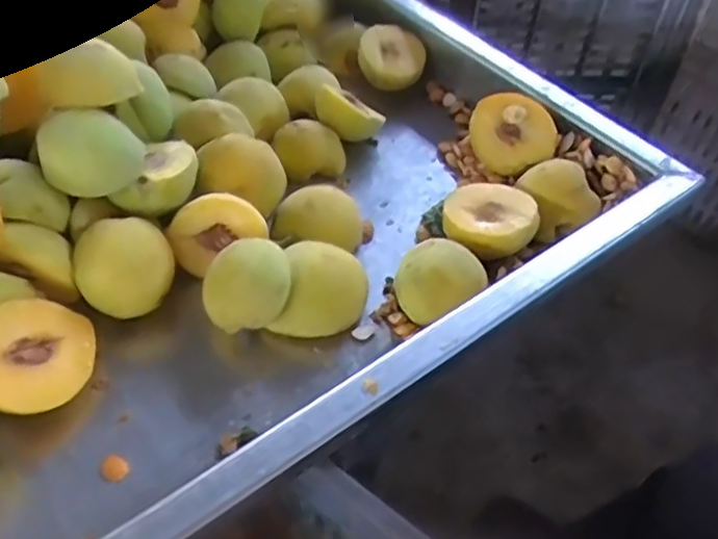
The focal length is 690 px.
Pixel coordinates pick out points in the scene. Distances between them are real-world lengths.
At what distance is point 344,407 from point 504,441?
0.557 meters

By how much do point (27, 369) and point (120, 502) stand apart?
85 millimetres

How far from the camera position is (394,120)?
0.580m

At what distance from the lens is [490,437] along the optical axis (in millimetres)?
836

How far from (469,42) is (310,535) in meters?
0.416

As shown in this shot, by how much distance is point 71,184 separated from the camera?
0.405 m

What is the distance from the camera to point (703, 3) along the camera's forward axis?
786 mm

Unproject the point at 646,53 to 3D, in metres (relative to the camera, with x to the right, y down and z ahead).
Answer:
(0.353, -0.265, 0.847)

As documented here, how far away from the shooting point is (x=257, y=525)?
546mm

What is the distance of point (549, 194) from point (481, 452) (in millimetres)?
440

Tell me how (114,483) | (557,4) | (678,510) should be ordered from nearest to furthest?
(114,483)
(678,510)
(557,4)

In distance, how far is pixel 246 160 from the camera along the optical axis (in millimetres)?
450

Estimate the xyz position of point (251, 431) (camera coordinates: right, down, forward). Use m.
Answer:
(-0.058, 0.087, 0.373)

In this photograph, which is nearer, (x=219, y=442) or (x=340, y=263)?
(x=219, y=442)

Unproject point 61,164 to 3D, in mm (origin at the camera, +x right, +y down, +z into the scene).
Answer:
(-172, -61, 400)

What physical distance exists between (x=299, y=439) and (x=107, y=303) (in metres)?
0.157

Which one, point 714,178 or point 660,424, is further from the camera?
point 714,178

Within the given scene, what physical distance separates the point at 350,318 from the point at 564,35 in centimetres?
55.5

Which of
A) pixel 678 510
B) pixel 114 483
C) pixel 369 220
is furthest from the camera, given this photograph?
pixel 369 220

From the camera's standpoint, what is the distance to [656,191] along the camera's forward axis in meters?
0.463

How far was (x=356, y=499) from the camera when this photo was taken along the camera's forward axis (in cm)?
48.2

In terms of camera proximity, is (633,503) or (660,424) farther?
(660,424)

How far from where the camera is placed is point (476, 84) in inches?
22.25
